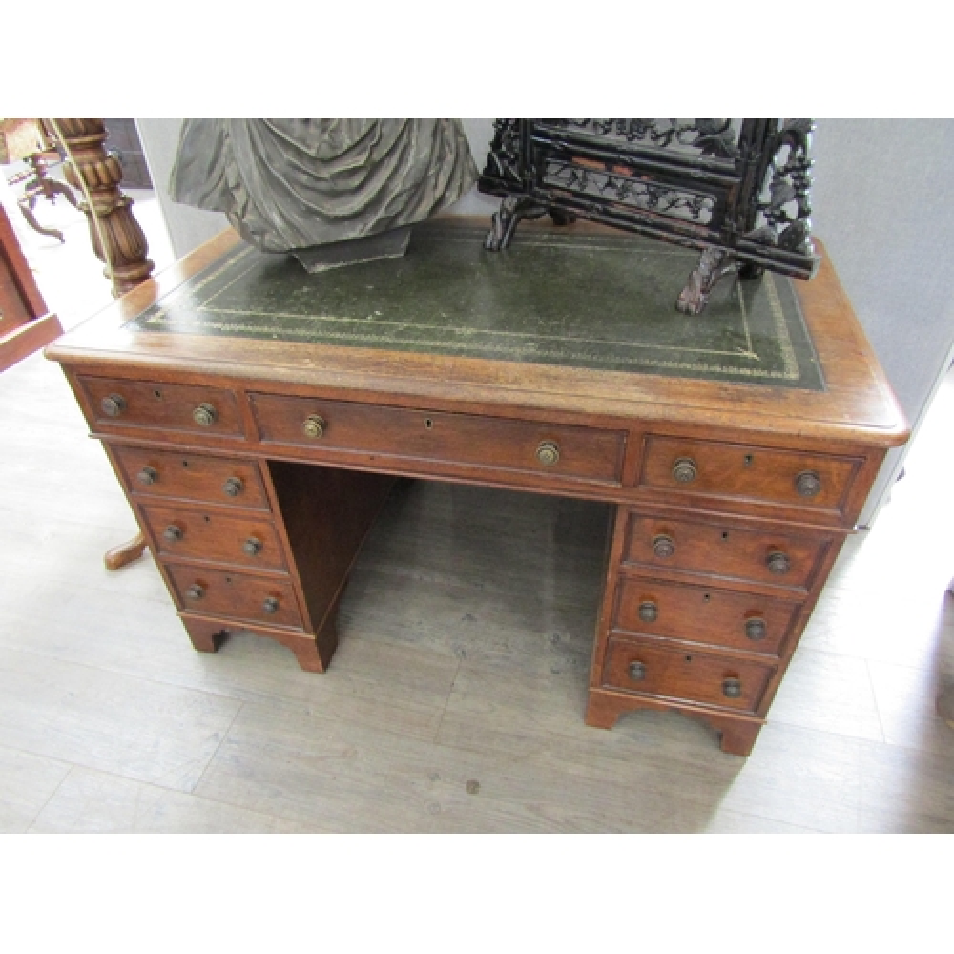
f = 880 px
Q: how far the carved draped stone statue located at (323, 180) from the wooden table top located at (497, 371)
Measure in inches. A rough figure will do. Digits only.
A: 18
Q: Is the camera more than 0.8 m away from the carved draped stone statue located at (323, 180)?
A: yep
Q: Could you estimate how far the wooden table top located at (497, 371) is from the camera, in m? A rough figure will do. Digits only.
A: 1.24
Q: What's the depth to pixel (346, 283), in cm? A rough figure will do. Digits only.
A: 145
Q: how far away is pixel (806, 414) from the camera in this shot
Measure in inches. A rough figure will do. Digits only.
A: 45
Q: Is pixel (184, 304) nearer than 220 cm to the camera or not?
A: yep
